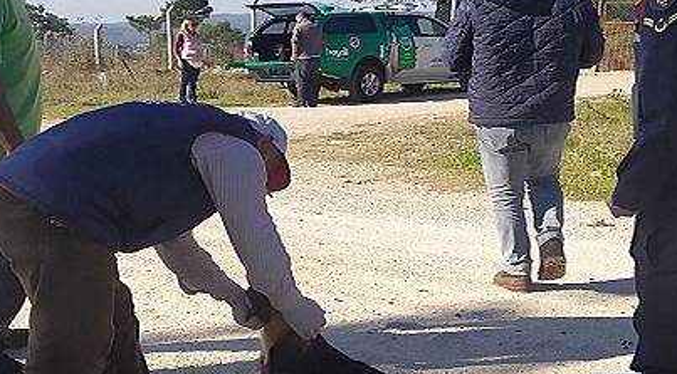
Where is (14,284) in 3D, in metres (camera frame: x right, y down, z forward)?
(-1.36, 0.41, 4.19)

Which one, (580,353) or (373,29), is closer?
(580,353)

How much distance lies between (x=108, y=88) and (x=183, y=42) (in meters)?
4.96

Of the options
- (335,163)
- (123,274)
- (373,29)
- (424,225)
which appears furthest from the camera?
(373,29)

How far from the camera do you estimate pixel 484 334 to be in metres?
4.84

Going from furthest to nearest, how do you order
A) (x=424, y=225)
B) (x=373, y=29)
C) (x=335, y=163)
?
(x=373, y=29) → (x=335, y=163) → (x=424, y=225)

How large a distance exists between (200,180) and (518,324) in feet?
7.97

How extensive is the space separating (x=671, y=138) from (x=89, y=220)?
5.82 feet

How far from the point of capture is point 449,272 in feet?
19.7

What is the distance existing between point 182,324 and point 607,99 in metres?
13.3

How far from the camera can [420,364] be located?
4.44m

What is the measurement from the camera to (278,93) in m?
20.5

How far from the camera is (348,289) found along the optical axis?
5.67 m

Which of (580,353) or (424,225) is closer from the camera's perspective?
(580,353)

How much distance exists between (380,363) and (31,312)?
5.87 feet

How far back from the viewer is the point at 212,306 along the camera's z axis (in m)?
5.43

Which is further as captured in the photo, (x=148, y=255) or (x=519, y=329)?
(x=148, y=255)

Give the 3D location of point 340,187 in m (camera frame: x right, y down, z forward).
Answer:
(0.02, 0.00, 9.16)

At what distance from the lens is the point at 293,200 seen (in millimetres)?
8450

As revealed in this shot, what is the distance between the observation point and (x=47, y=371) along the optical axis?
3.13 meters

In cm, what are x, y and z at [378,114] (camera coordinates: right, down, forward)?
(64, -115, 1602)

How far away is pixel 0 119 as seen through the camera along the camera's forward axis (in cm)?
388

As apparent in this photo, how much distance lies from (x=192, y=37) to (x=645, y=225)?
14.8m
